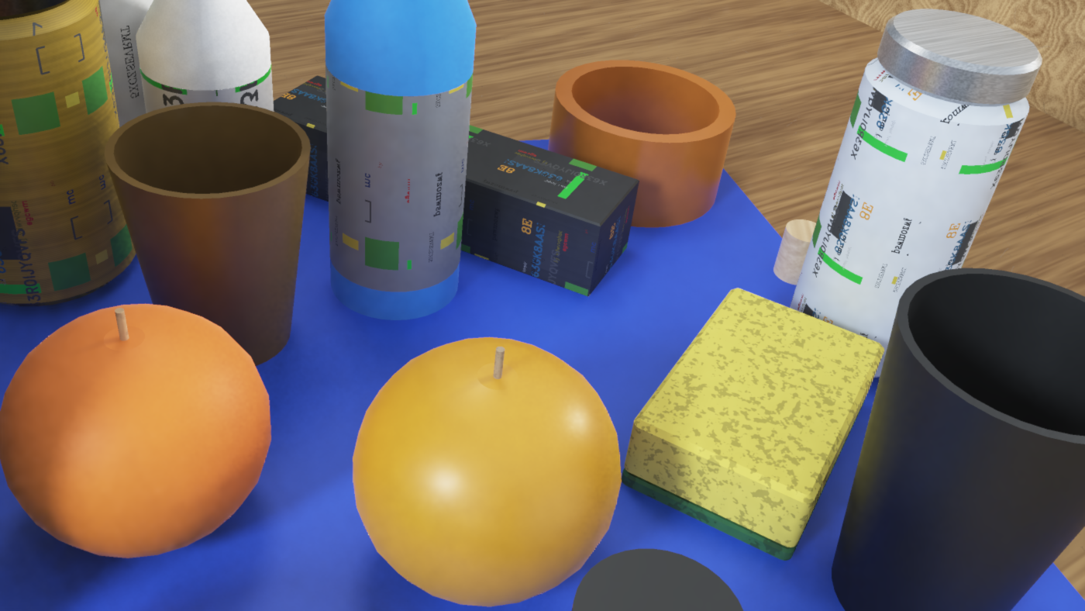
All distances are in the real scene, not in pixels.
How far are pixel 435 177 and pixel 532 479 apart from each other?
157mm

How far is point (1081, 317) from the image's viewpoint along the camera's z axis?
305mm

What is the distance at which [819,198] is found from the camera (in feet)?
1.827

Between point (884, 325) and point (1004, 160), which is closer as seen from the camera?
point (1004, 160)

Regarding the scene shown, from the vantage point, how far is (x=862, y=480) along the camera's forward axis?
0.315 metres

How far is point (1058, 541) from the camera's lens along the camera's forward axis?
0.284 meters

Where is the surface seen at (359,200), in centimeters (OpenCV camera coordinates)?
(-7.1, -4.1, 40.1)

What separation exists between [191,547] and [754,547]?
7.43 inches

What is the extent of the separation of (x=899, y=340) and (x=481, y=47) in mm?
448

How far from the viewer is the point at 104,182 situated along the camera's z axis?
403 mm

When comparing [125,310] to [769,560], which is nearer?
[125,310]

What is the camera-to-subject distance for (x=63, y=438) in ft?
0.924

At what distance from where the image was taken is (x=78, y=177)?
390mm

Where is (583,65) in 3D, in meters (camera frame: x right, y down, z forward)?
(0.022, -0.128, 0.546)

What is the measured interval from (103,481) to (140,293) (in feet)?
0.540

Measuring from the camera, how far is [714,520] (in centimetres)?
35.8

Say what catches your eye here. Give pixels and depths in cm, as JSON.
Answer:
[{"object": "sponge", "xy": [752, 421], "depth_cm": 36.0}, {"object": "cup", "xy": [216, 234], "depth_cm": 35.0}]

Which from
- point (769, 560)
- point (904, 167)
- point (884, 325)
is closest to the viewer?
point (769, 560)
